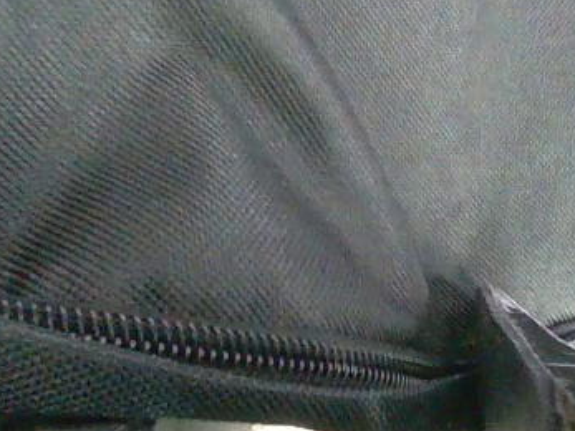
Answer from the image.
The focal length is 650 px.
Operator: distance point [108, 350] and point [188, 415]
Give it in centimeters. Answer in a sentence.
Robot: The real-world distance between point [108, 350] and point [188, 415] is approximately 1.4 centimetres.
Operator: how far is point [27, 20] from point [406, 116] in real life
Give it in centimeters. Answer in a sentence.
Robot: From point [406, 116] to point [27, 20] it is 7.3 centimetres.
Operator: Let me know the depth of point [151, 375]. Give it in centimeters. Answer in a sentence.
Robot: From the viewpoint of this photo, point [151, 375] is 8.7 centimetres away.
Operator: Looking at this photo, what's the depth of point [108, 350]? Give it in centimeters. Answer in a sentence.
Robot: Point [108, 350] has a depth from the camera of 8.6 centimetres.
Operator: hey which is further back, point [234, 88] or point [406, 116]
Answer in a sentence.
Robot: Comparing how far point [234, 88] and point [406, 116] are from the camera, the farther is point [406, 116].
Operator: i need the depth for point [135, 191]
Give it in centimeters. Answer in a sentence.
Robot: The camera depth at point [135, 191] is 10.5 centimetres.
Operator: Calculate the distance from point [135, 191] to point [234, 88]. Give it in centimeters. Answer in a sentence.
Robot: Measured in 3D, the distance from point [135, 191] to point [234, 88] is 2.6 centimetres.
